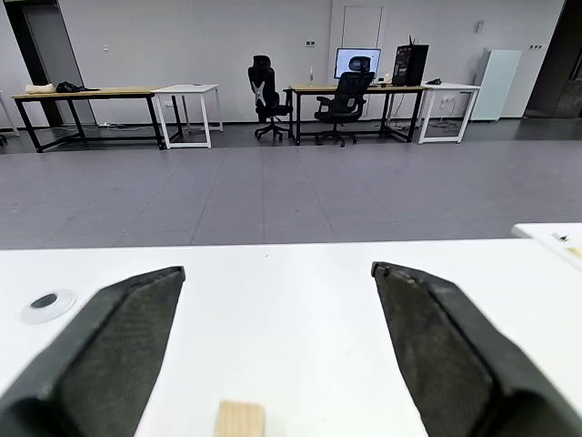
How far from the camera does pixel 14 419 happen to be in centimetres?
4.5

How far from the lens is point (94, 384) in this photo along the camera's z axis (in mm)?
57

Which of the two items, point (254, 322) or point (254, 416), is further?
point (254, 322)

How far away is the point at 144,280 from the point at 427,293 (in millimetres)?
76

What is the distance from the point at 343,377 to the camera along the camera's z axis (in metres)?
0.239

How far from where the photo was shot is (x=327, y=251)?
0.378 metres

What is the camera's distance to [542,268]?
1.175ft

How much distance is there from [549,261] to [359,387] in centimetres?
33.8

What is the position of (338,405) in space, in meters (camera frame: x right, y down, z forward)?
(0.042, 0.129, 0.221)

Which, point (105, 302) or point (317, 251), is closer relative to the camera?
point (105, 302)

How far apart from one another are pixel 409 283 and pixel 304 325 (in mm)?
220

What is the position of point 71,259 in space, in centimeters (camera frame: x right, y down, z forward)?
(-29.1, 2.1, 37.6)

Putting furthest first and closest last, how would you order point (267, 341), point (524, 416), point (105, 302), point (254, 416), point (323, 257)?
point (323, 257), point (267, 341), point (254, 416), point (105, 302), point (524, 416)

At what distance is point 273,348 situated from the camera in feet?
0.860

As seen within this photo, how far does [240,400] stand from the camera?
22.1 centimetres

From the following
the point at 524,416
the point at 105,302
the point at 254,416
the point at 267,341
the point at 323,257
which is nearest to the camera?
the point at 524,416

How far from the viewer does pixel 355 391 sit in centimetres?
22.9

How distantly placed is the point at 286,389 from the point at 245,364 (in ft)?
0.141

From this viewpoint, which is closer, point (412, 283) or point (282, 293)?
point (412, 283)

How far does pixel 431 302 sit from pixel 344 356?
0.210 m

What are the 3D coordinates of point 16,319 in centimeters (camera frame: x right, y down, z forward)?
(-29.0, 8.1, 29.4)

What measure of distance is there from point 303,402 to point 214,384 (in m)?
0.075

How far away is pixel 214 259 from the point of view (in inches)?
14.51
